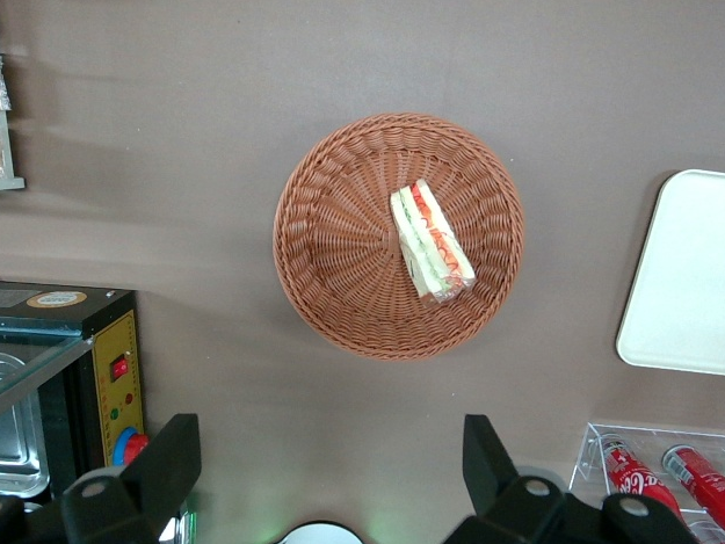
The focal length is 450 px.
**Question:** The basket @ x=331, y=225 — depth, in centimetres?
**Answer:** 56.6 cm

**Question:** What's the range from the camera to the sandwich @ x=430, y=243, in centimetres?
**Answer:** 48.7 cm

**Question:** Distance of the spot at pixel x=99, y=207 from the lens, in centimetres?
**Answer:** 57.8 cm

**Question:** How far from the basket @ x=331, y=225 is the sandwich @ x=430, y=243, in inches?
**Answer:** 5.5 in

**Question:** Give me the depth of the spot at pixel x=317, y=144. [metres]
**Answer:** 0.501 m

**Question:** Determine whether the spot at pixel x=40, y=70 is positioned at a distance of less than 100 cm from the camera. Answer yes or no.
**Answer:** yes

